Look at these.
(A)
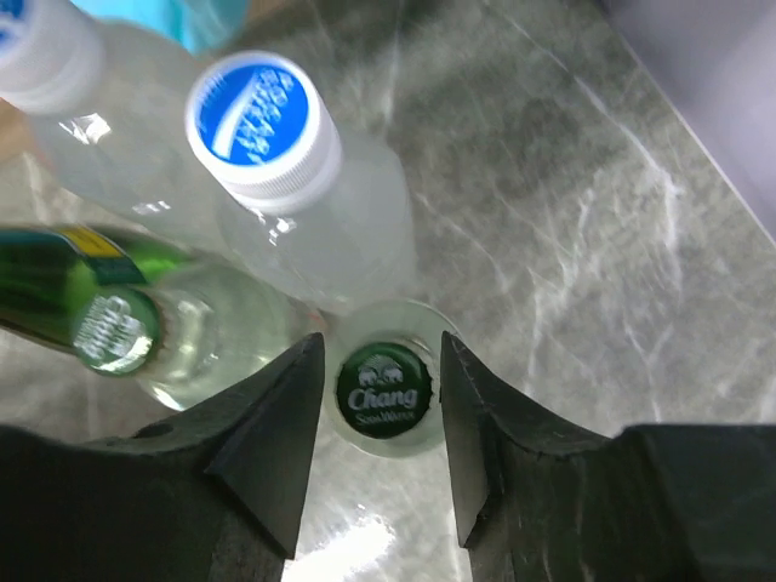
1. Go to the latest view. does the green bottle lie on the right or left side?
Left
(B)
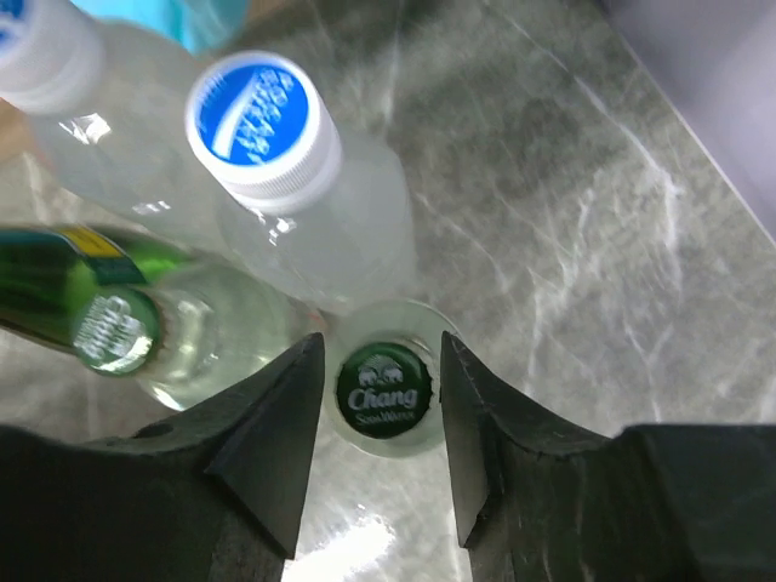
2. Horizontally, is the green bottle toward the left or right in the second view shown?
Left
